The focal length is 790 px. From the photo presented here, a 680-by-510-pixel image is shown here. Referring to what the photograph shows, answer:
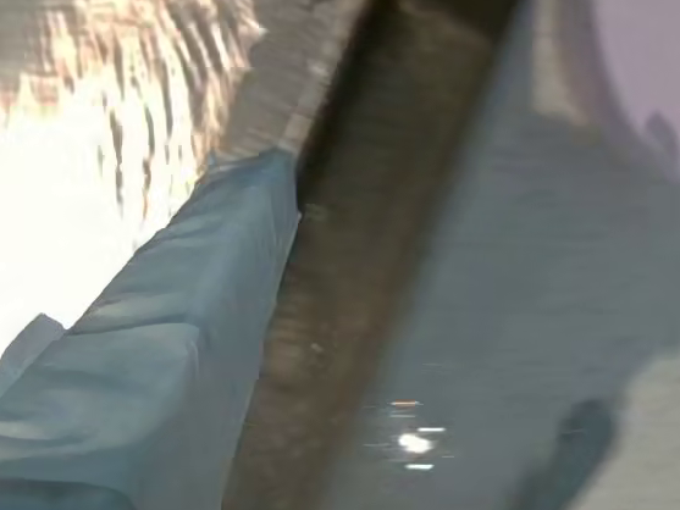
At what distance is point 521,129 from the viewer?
24.4cm

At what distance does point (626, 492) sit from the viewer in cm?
25.8

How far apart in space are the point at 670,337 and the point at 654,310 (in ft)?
0.038

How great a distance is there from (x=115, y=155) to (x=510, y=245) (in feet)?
0.862

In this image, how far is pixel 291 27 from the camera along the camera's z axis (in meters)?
0.448

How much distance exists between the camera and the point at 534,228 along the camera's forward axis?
9.69 inches

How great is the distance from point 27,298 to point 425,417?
0.259 metres

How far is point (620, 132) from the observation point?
0.242m

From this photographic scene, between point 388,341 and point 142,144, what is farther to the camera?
point 142,144

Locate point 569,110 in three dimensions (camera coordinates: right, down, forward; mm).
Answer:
(74, -47, 245)

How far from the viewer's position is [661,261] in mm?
252

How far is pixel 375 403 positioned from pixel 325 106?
0.789 ft

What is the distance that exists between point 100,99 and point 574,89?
0.912ft

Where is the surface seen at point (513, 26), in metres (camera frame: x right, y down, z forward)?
(0.055, -0.074, 0.246)

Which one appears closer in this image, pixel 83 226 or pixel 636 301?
pixel 636 301

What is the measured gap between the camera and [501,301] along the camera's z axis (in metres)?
0.247

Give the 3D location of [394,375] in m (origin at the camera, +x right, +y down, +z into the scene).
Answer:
(0.018, 0.037, 0.248)

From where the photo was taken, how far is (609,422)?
0.255 meters

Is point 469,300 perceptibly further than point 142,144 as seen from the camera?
No

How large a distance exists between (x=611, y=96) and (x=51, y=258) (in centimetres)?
30.5

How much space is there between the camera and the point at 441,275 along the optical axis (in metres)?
0.246
